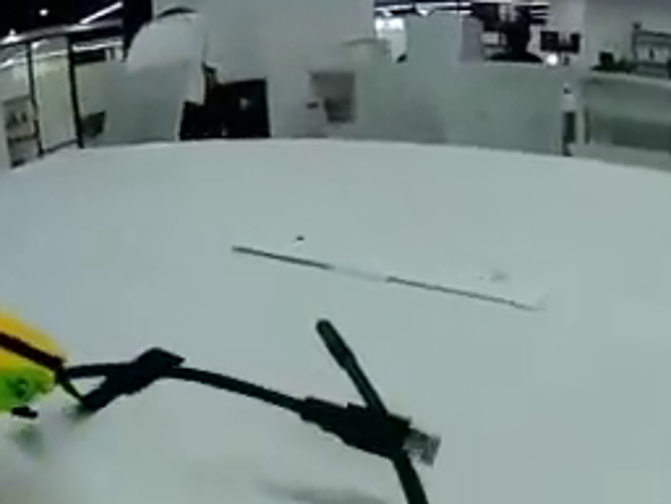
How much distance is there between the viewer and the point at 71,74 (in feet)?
18.367

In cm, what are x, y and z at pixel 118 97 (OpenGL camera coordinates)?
(-70.7, 50.9, -163.3)

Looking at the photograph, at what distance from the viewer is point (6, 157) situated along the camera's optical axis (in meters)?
5.580

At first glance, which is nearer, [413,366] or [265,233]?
[413,366]

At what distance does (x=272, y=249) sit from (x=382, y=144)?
58.1cm

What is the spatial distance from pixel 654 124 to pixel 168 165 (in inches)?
64.38

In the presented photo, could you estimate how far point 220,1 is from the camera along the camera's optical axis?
2.725 m

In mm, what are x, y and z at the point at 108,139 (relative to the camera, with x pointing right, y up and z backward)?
(-749, 383, -1673)

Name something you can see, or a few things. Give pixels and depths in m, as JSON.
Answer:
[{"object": "strip", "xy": [379, 275], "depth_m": 0.404}]

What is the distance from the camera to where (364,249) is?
46.4 centimetres

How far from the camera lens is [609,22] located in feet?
17.172

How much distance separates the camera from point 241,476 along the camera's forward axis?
0.704ft

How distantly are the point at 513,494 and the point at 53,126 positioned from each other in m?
6.719

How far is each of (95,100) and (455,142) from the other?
19.273 ft

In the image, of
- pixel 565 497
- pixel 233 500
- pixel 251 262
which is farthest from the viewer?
pixel 251 262

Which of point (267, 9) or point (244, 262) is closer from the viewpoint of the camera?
point (244, 262)

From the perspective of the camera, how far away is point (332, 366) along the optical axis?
292 mm

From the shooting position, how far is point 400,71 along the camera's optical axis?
3.583 feet
